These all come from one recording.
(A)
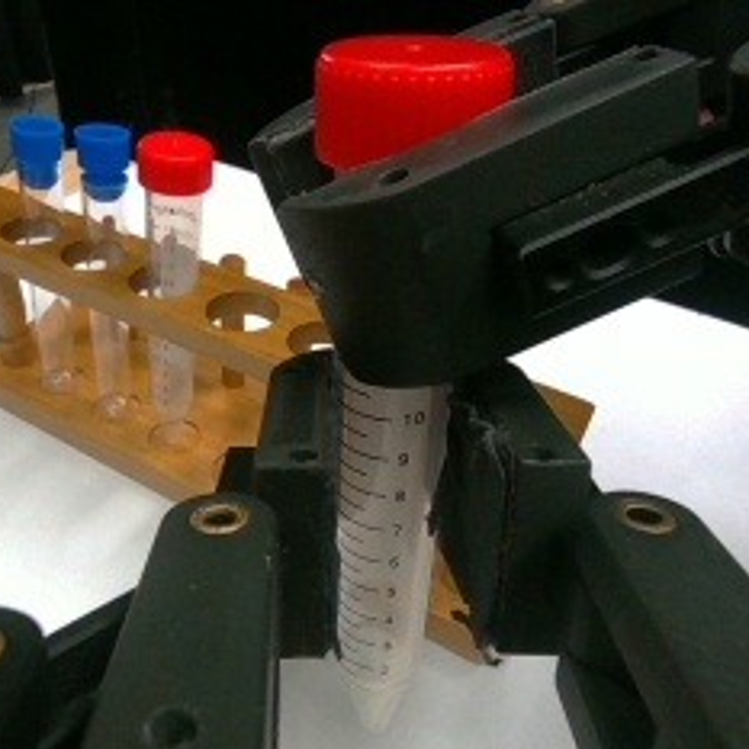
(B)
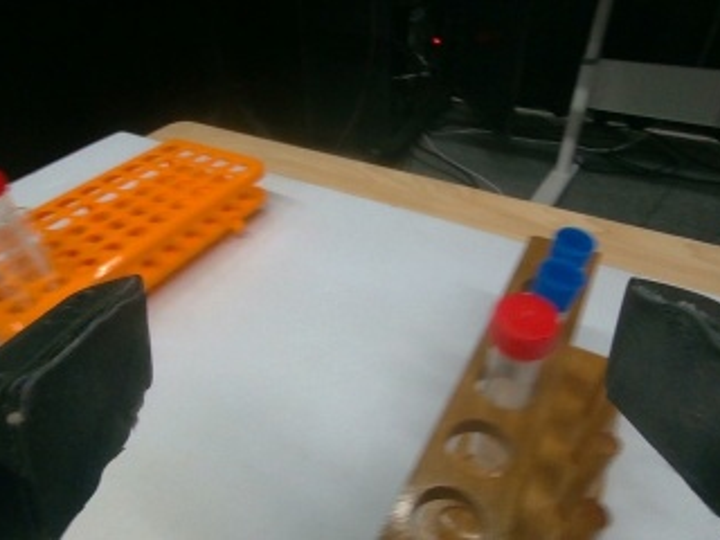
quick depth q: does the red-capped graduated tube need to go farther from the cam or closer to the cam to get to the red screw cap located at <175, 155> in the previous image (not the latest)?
farther
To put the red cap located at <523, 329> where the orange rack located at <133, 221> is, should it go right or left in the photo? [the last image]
left
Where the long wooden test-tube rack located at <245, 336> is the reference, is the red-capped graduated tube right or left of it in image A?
right
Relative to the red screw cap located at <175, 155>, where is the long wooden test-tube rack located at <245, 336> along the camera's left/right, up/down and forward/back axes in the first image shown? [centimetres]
1.8 to the right, 4.8 down, 1.5 forward
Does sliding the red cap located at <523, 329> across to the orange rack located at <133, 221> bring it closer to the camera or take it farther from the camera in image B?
farther
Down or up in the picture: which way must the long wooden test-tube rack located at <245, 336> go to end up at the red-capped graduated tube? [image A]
up
